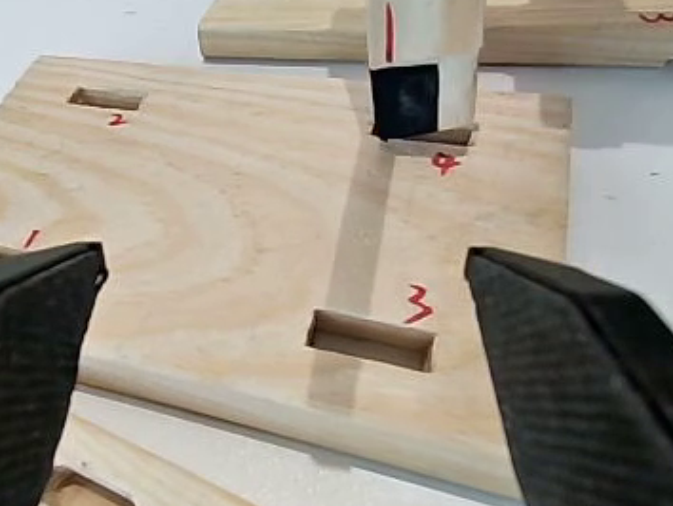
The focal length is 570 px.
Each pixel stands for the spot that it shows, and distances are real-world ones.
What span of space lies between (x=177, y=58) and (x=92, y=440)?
207 millimetres

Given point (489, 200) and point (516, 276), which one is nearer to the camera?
point (516, 276)

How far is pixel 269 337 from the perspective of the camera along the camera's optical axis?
0.167 m

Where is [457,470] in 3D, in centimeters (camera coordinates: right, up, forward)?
(3.2, -5.8, 15.8)

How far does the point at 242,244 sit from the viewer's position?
186 mm

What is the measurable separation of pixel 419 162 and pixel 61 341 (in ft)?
0.481

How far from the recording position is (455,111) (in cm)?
19.2

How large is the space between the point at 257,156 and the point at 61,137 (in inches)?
3.27

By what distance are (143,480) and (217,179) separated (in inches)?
4.03

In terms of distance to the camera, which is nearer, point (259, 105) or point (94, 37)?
point (259, 105)

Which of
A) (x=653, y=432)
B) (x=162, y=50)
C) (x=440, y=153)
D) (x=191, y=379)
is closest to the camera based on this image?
(x=653, y=432)

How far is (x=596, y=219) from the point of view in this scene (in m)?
0.216

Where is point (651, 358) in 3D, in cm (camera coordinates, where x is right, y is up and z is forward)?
(3.3, -1.1, 6.4)

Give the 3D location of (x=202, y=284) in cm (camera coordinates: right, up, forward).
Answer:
(-4.2, -1.0, 17.8)

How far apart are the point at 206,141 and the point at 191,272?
0.059 m

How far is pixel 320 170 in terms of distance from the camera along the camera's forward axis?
20.3 cm

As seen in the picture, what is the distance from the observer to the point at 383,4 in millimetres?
175

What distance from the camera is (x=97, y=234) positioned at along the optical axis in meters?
0.193

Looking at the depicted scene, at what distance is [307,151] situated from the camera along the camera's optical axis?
0.683 ft

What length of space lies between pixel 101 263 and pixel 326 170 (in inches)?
4.67

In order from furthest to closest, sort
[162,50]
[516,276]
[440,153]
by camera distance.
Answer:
[162,50] > [440,153] > [516,276]

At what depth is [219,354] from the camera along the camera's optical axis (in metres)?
0.165

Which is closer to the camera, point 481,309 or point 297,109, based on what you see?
point 481,309
